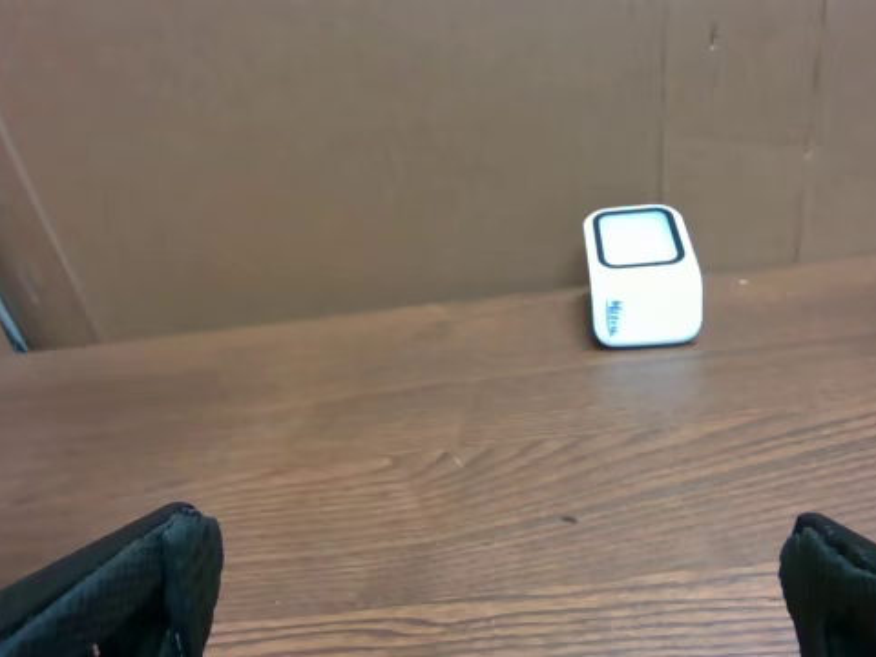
[INFO] range to the white scanner at <643, 261>: 497 mm
[INFO] width of the white scanner at <643, 261> in scene: 88 mm
